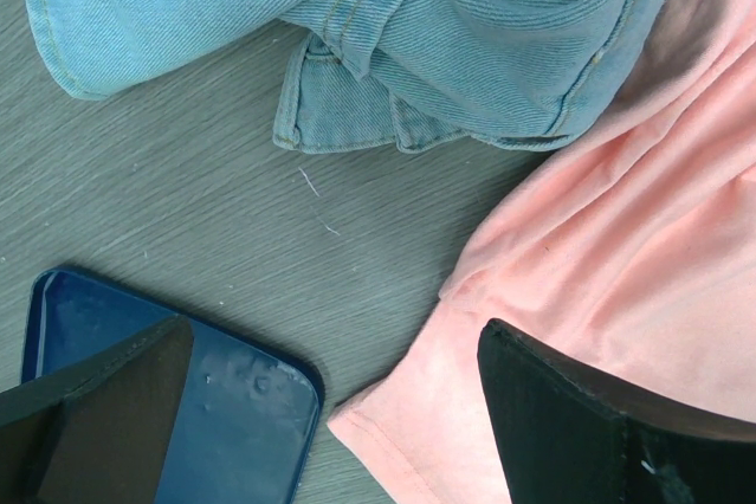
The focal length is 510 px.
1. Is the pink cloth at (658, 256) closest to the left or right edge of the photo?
right
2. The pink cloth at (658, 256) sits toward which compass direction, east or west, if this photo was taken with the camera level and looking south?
west
